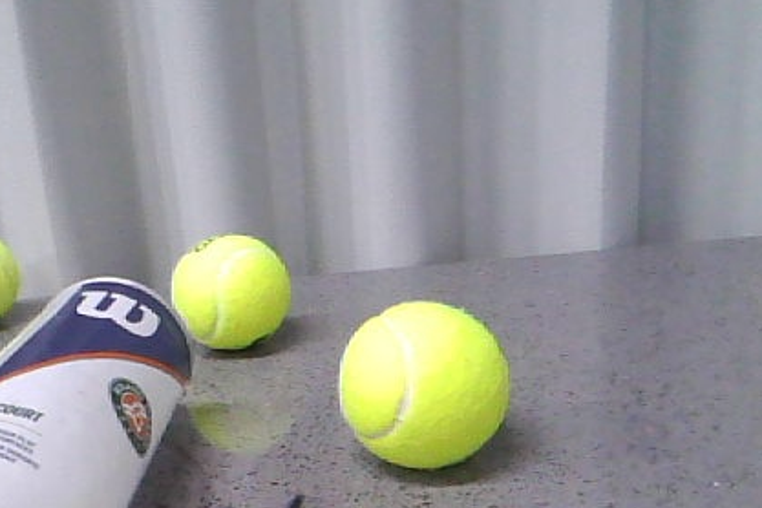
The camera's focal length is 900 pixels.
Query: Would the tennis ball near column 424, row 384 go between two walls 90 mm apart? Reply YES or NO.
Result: YES
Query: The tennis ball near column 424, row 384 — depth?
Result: 330 mm
